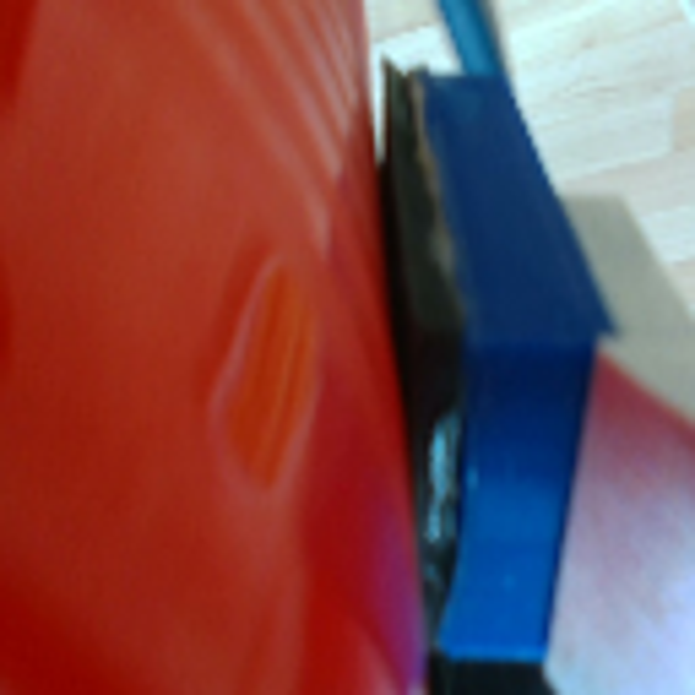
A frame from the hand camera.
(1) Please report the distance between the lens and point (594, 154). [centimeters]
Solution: approx. 44.2 cm
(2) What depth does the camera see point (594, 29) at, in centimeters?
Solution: approx. 40.6 cm
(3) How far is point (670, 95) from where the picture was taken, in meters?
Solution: approx. 0.420 m
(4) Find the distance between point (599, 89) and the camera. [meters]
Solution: approx. 0.423 m
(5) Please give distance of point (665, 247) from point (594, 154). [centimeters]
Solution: approx. 7.8 cm
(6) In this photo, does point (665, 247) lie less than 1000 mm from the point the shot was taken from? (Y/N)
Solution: Y
